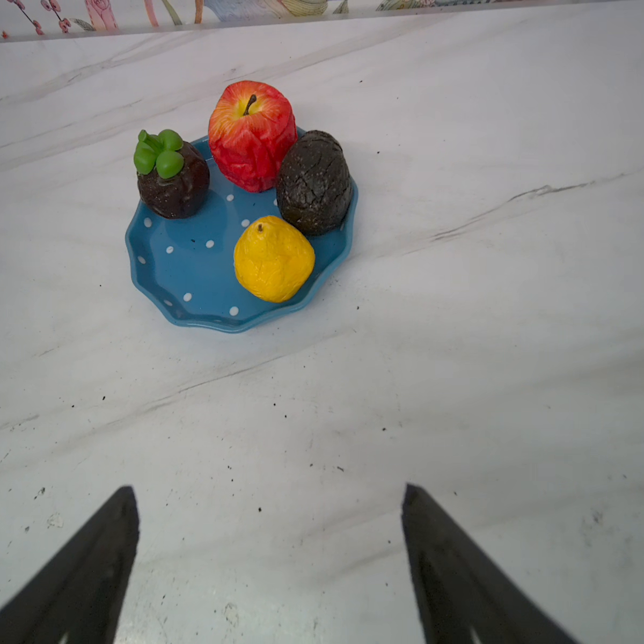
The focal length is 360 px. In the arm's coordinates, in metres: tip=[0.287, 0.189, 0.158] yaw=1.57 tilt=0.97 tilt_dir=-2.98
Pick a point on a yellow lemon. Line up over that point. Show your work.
Yellow lemon: pixel (272, 258)
Going straight down, the gripper lands at: (322, 514)
Offset right in the picture ≈ -0.019 m
Offset up in the picture ≈ 0.138 m
Picture right, in the arm's axes = (cos(yaw), sin(yaw)) = (cos(1.57), sin(1.57)) = (0.001, 1.000)
Picture up, in the arm's axes = (-sin(yaw), cos(yaw)) = (-1.000, 0.001)
Move = offset right * picture right + offset up * picture up = -0.019 * (0.001, 1.000) + 0.138 * (-1.000, 0.001) = (-0.138, -0.019) m
Goal = tip + move = (0.287, 0.189) + (-0.138, -0.019) = (0.149, 0.170) m
Distance to move = sqrt((-0.138)^2 + (-0.019)^2) = 0.139 m
Lined up already (within 0.02 m)? 0.139 >= 0.02, so no
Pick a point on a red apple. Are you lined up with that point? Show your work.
Red apple: pixel (253, 137)
Going straight down, the gripper lands at: (322, 514)
Offset right in the picture ≈ -0.030 m
Offset up in the picture ≈ 0.230 m
Picture right, in the arm's axes = (cos(yaw), sin(yaw)) = (cos(1.57), sin(1.57)) = (0.001, 1.000)
Picture up, in the arm's axes = (-sin(yaw), cos(yaw)) = (-1.000, 0.001)
Move = offset right * picture right + offset up * picture up = -0.030 * (0.001, 1.000) + 0.230 * (-1.000, 0.001) = (-0.230, -0.030) m
Goal = tip + move = (0.287, 0.189) + (-0.230, -0.030) = (0.057, 0.159) m
Distance to move = sqrt((-0.230)^2 + (-0.030)^2) = 0.232 m
Lined up (within 0.02 m)? 0.232 >= 0.02, so no
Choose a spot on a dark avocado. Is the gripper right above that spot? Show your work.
Dark avocado: pixel (315, 181)
Going straight down, the gripper lands at: (322, 514)
Offset right in the picture ≈ 0.013 m
Offset up in the picture ≈ 0.188 m
Picture right, in the arm's axes = (cos(yaw), sin(yaw)) = (cos(1.57), sin(1.57)) = (0.001, 1.000)
Picture up, in the arm's axes = (-sin(yaw), cos(yaw)) = (-1.000, 0.001)
Move = offset right * picture right + offset up * picture up = 0.013 * (0.001, 1.000) + 0.188 * (-1.000, 0.001) = (-0.188, 0.013) m
Goal = tip + move = (0.287, 0.189) + (-0.188, 0.013) = (0.099, 0.202) m
Distance to move = sqrt((-0.188)^2 + 0.013^2) = 0.188 m
Lined up (within 0.02 m)? 0.188 >= 0.02, so no
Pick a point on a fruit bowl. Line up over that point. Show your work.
Fruit bowl: pixel (211, 323)
Going straight down, the gripper lands at: (322, 514)
Offset right in the picture ≈ -0.071 m
Offset up in the picture ≈ 0.114 m
Picture right, in the arm's axes = (cos(yaw), sin(yaw)) = (cos(1.57), sin(1.57)) = (0.001, 1.000)
Picture up, in the arm's axes = (-sin(yaw), cos(yaw)) = (-1.000, 0.001)
Move = offset right * picture right + offset up * picture up = -0.071 * (0.001, 1.000) + 0.114 * (-1.000, 0.001) = (-0.114, -0.071) m
Goal = tip + move = (0.287, 0.189) + (-0.114, -0.071) = (0.173, 0.118) m
Distance to move = sqrt((-0.114)^2 + (-0.071)^2) = 0.134 m
Lined up already (within 0.02 m)? 0.134 >= 0.02, so no
